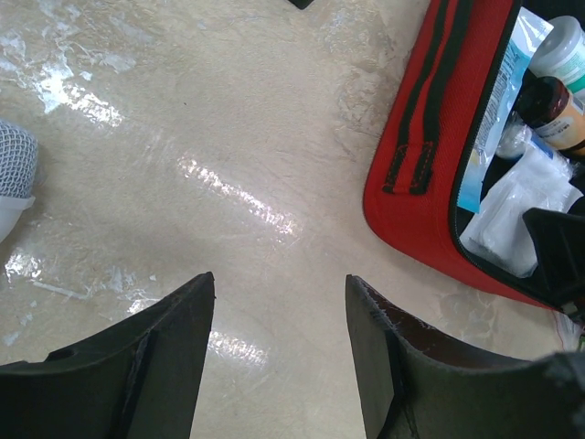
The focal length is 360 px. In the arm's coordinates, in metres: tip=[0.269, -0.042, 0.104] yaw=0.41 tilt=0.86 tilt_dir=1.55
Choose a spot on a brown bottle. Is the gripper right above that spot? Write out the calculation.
Brown bottle: at (549, 109)
Going straight down, the gripper lands at: (222, 250)
Error right in the image ≈ 0.269 m
Error up in the image ≈ 0.109 m
Image right, in the arm's axes = (cos(yaw), sin(yaw)) = (cos(0.41), sin(0.41)) = (0.917, 0.399)
Image up, in the arm's axes = (-sin(yaw), cos(yaw)) = (-0.399, 0.917)
Move = error right × image right + error up × image up = 0.269 × (0.917, 0.399) + 0.109 × (-0.399, 0.917) = (0.203, 0.207) m
Target = tip + move = (0.269, -0.042) + (0.203, 0.207) = (0.472, 0.165) m
Length of the move = √(0.203² + 0.207²) = 0.290 m
Lined up (within 0.02 m)? 0.290 ≥ 0.02, so no
